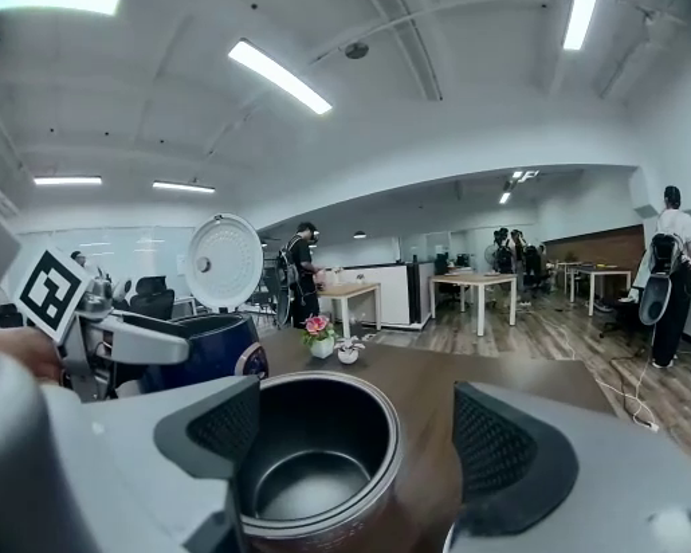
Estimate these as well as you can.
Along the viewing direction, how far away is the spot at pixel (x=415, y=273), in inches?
approximately 110.6 in
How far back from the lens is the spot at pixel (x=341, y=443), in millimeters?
approximately 264 mm
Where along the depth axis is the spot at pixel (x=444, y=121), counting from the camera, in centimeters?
approximately 225.7 cm
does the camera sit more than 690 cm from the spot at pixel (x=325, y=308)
no
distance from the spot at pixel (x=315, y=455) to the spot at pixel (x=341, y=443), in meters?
approximately 0.052 m
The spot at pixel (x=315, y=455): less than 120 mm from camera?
no
